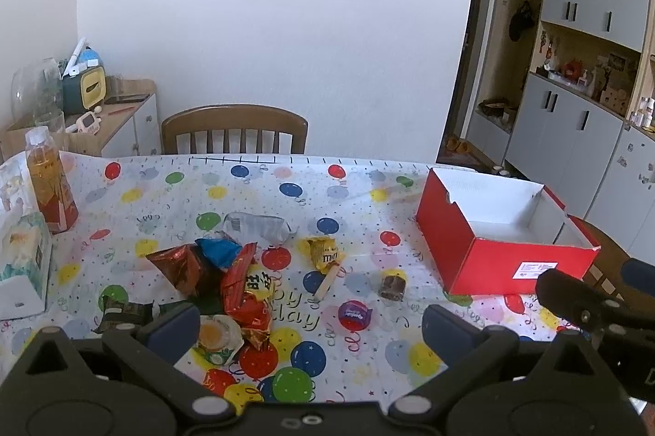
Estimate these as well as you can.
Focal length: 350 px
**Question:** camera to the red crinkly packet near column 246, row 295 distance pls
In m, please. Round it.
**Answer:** 0.36 metres

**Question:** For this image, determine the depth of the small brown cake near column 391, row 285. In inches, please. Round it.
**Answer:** 18 inches

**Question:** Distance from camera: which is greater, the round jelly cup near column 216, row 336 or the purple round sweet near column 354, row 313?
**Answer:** the purple round sweet

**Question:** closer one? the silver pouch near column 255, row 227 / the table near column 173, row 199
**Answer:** the silver pouch

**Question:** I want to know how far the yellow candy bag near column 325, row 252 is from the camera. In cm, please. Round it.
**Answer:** 49 centimetres

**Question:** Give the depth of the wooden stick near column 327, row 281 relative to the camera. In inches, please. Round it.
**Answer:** 18 inches

